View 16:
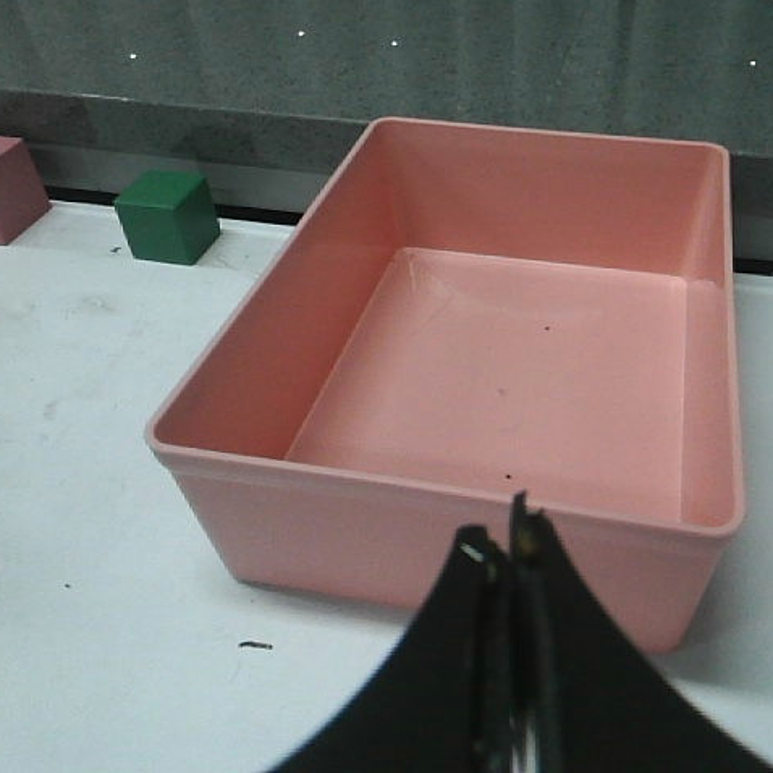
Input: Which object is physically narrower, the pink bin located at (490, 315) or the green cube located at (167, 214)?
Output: The green cube.
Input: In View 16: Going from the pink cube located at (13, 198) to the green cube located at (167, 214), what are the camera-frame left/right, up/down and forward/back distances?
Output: 0.14 meters to the right, 0.02 meters down, 0.05 meters back.
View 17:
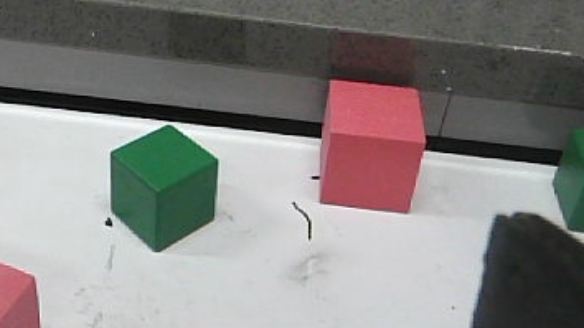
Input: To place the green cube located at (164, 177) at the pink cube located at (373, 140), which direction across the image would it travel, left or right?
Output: Right.
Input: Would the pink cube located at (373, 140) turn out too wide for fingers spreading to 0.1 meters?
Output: No.
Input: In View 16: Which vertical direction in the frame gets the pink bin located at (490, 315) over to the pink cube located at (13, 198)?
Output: Up.
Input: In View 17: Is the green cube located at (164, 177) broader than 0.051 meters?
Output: Yes.
